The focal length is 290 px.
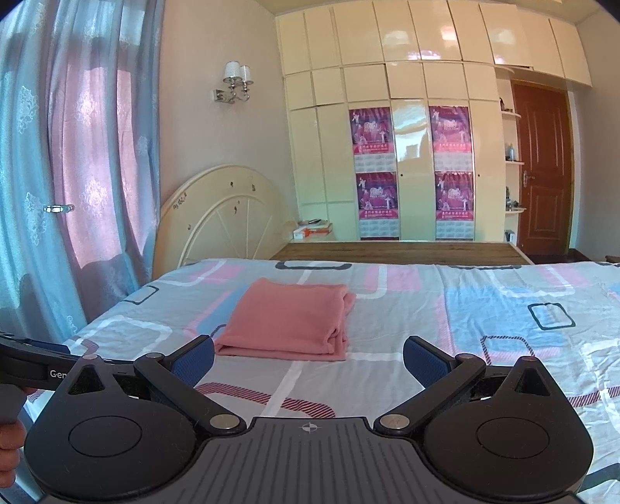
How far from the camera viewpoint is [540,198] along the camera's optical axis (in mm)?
2523

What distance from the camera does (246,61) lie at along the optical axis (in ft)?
5.985

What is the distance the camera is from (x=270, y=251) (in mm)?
2273

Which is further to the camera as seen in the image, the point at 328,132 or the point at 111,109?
the point at 328,132

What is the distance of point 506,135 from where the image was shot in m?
2.316

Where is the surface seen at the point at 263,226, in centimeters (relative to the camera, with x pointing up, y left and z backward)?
(31.4, 35.6, -213.7)

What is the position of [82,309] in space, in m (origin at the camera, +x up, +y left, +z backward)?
(-0.133, 0.742, -0.717)

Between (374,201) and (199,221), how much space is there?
179.7 centimetres

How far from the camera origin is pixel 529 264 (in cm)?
154.6

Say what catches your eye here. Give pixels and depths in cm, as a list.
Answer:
- brown door (541,171): 241.3 cm
- wooden ledge (399,252): 208.7 cm

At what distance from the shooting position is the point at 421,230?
266.6 centimetres

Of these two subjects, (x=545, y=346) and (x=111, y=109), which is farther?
(x=111, y=109)

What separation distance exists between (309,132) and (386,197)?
99.0 centimetres

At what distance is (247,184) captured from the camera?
6.191 feet

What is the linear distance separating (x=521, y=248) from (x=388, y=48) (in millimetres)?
2643

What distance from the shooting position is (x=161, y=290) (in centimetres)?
82.9

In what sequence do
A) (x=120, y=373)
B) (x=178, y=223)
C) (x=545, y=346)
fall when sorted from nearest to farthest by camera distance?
1. (x=120, y=373)
2. (x=545, y=346)
3. (x=178, y=223)

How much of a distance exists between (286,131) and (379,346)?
2575 mm
